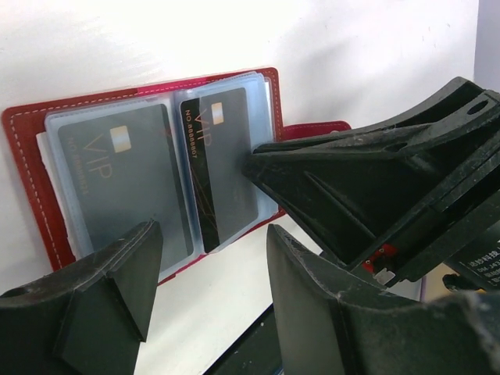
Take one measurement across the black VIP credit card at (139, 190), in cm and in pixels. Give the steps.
Real span ≈ 4.9 cm
Edge pixels: (80, 203), (180, 182)
Apparent span = √((180 - 80)² + (203 - 182)²) = 102 px
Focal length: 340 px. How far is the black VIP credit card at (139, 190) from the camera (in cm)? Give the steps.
Depth = focal length × real span / apparent span = 340 × 4.9 / 102 = 16.3 cm
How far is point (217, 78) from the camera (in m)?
0.191
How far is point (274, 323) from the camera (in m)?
0.278
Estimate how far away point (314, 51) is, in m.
0.248
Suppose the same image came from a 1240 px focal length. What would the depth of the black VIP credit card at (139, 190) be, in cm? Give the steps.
Depth = focal length × real span / apparent span = 1240 × 4.9 / 102 = 59.6 cm
